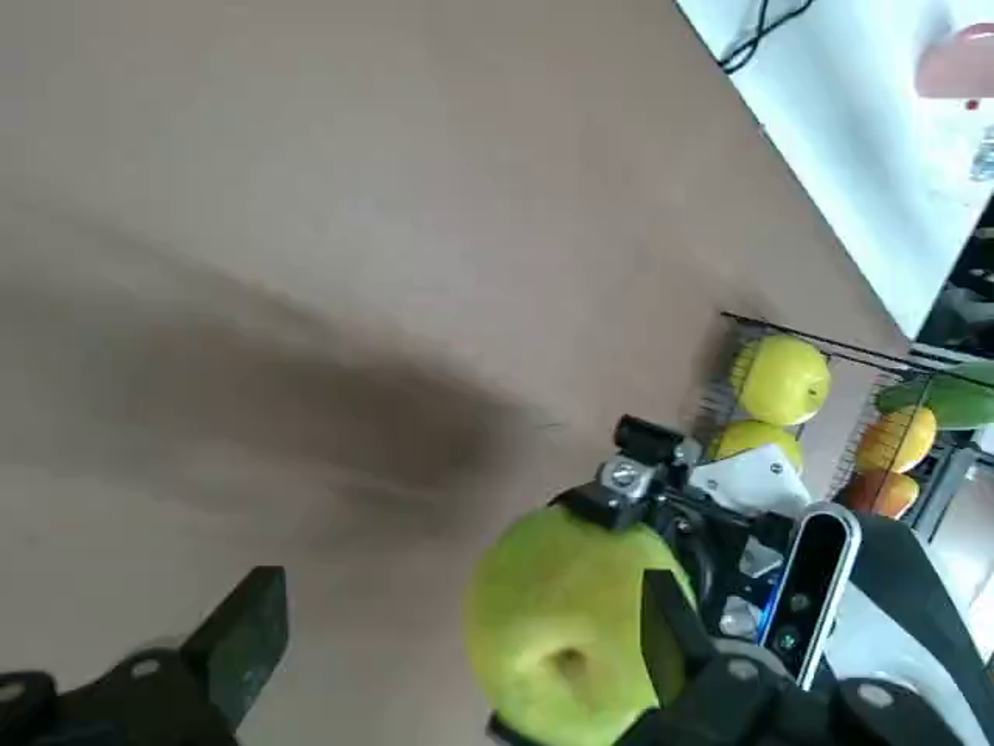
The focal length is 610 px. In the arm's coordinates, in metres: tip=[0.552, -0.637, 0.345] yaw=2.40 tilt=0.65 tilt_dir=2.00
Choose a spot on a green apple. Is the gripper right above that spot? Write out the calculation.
Green apple: pixel (553, 602)
Going straight down, the gripper lands at: (213, 310)
Offset right in the image: about 0.065 m
Offset up in the image: about -0.071 m
Image right, in the arm's axes = (cos(yaw), sin(yaw)) = (cos(2.40), sin(2.40)) = (-0.737, 0.675)
Image up, in the arm's axes = (-sin(yaw), cos(yaw)) = (-0.675, -0.737)
Move = offset right * image right + offset up * image up = 0.065 * (-0.737, 0.675) + (-0.071) * (-0.675, -0.737) = (0.000, 0.096) m
Goal = tip + move = (0.552, -0.637) + (0.000, 0.096) = (0.552, -0.541) m
Distance to move = sqrt(0.000^2 + 0.096^2) = 0.096 m
Lined up (within 0.02 m)? 0.096 >= 0.02, so no
